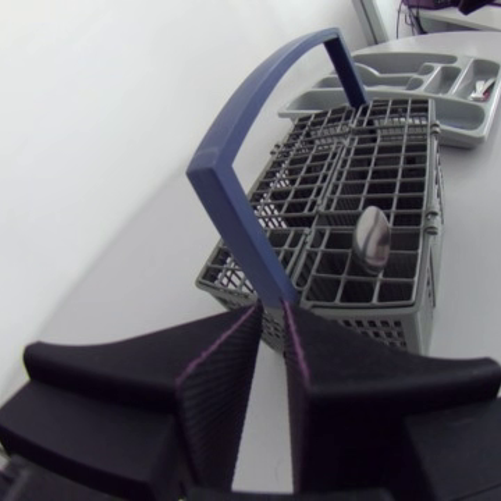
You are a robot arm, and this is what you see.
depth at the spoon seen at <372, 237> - 15.4 cm
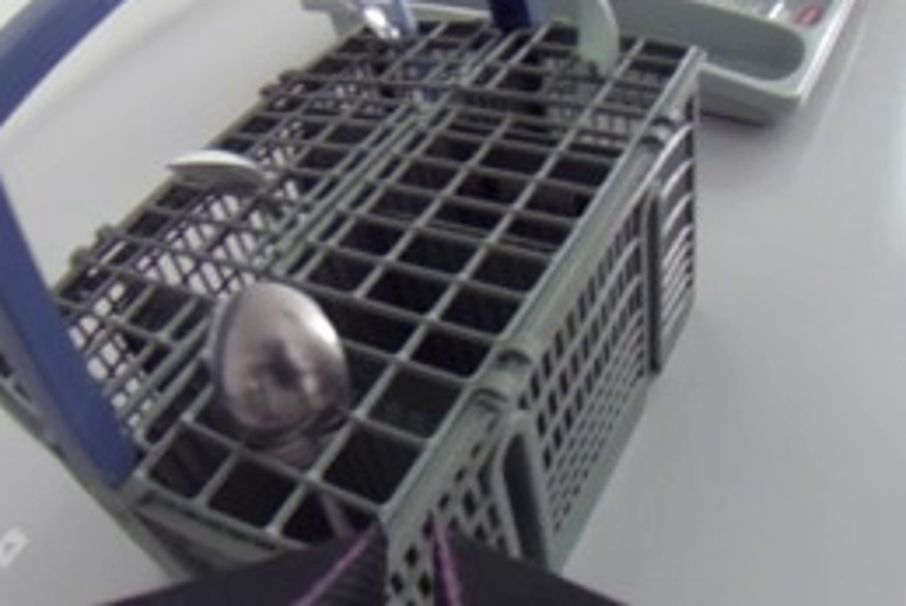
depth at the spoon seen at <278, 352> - 15.6 cm
